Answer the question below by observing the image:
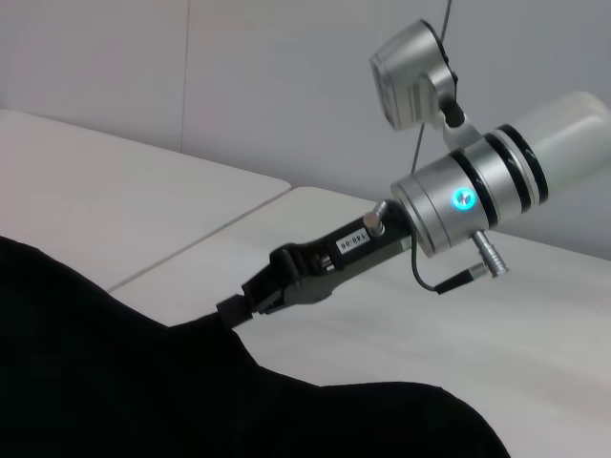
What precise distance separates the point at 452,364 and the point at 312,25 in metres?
0.55

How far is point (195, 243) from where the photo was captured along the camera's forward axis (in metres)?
0.63

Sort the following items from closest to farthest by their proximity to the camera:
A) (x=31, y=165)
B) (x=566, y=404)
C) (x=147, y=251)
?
(x=566, y=404) → (x=147, y=251) → (x=31, y=165)

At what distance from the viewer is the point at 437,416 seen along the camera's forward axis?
1.237 ft

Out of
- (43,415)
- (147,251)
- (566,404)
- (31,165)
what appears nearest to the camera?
(43,415)

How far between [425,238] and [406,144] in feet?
1.53

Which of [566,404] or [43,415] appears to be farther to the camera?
[566,404]

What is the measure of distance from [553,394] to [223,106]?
64.4cm

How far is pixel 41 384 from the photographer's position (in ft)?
1.25

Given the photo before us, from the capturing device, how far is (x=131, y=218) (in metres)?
0.66

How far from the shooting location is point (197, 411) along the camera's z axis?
36.9cm

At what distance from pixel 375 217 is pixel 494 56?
0.47 metres

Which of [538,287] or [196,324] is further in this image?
[538,287]

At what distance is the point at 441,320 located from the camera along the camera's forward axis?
0.54m

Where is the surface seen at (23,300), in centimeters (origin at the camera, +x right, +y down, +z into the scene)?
(-21.9, 5.4, 46.7)

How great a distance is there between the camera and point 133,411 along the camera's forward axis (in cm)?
36.5

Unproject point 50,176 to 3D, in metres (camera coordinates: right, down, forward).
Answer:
(-0.318, -0.071, 0.749)

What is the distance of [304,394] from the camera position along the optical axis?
39.1cm

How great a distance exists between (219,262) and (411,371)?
232 mm

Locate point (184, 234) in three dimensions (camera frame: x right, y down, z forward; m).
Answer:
(-0.127, 0.002, 0.647)

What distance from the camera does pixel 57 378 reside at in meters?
0.39

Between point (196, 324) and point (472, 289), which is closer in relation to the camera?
point (196, 324)

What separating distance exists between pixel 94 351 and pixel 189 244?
0.22 metres
